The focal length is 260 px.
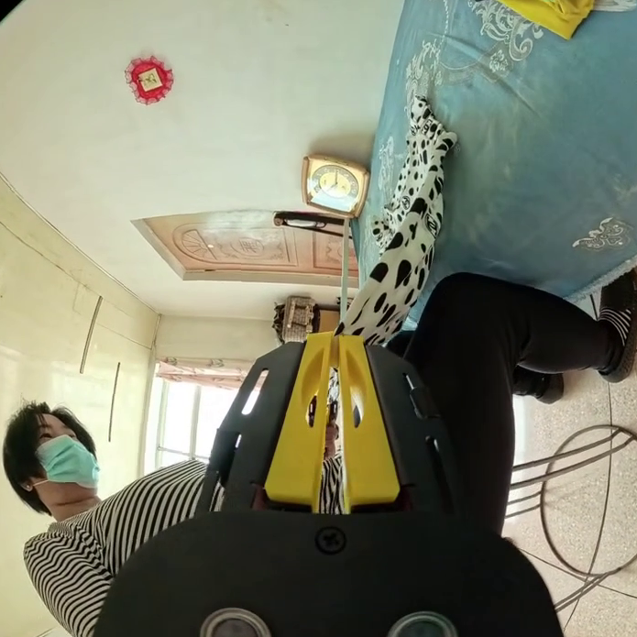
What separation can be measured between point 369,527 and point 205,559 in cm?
3.6

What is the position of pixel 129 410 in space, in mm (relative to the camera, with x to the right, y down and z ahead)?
(-3317, 1502, 3607)

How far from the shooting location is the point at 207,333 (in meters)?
3.903

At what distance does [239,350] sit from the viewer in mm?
3750

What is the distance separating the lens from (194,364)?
3781 mm

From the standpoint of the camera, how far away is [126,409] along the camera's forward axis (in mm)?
3600

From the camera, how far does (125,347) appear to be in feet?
11.670

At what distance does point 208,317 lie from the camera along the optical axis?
3972 mm

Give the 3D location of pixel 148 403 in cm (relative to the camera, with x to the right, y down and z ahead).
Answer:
(-287.0, 134.8, 361.1)

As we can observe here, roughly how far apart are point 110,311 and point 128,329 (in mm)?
587

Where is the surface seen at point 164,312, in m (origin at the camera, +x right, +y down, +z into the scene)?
(-2.708, -0.157, 4.093)

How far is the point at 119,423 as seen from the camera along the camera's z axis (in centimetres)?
346.9

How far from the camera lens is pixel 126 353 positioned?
3.582m

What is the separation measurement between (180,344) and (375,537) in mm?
4504

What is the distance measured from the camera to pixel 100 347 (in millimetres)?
3047
